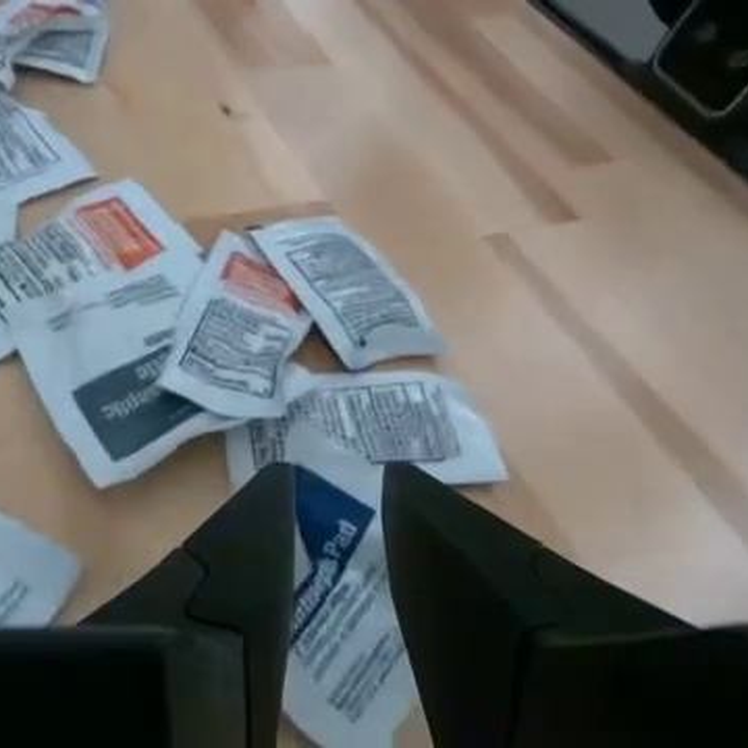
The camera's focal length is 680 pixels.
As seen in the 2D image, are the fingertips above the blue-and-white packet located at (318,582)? Yes.
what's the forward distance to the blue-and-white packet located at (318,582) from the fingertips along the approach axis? Around 0.6 centimetres.
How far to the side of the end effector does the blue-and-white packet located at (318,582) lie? Left by 0.3 centimetres.
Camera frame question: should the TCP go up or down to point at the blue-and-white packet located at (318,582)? Down.
